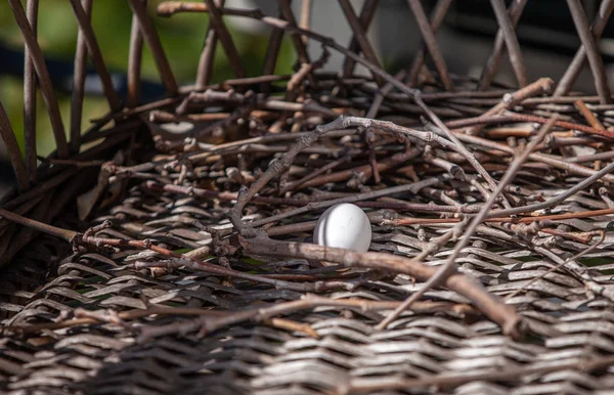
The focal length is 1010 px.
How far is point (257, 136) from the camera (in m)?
0.56
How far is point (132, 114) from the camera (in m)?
0.58
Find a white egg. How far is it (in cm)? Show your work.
Position in the image: (344, 228)
Edges: (315, 225), (370, 231)
Size in the image = √((370 - 315)² + (231 - 225)²) = 55 px
Real size ≈ 2.5 cm
Distance from the camera = focal length · real size / size in the image = 1010 · 2.5 / 55 = 45.9 cm
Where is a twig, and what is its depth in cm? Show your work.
Position in the image: (470, 228)
Edges: (384, 328), (554, 118)
Size in the image = √((554 - 384)² + (328 - 118)²) = 270 px
Real size ≈ 10.5 cm
Distance from the camera = focal length · real size / size in the image = 1010 · 10.5 / 270 = 39.3 cm
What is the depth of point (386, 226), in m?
0.49
